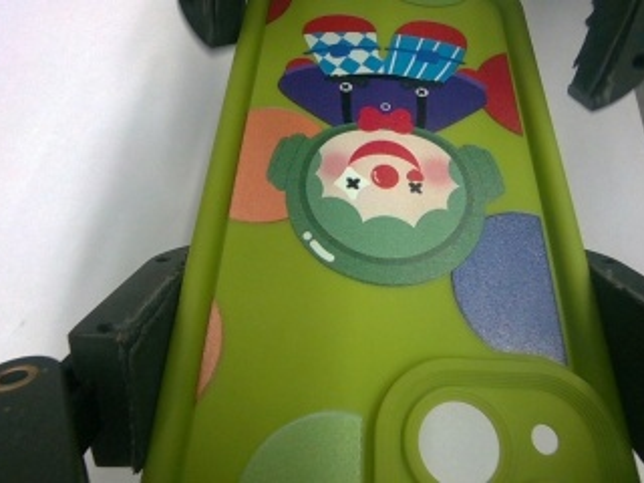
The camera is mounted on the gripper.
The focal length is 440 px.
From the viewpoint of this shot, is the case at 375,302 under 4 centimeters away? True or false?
false

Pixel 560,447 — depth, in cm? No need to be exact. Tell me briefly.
In camera coordinates, pixel 560,447 has a depth of 6 centimeters.

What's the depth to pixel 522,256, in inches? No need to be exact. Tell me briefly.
From the lens, pixel 522,256 is about 3 inches away.

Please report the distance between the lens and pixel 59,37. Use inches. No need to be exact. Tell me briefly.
Pixel 59,37 sits 9 inches from the camera.

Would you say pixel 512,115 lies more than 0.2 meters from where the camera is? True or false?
false

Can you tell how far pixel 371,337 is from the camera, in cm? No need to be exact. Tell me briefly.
Looking through the camera, pixel 371,337 is about 7 centimeters away.

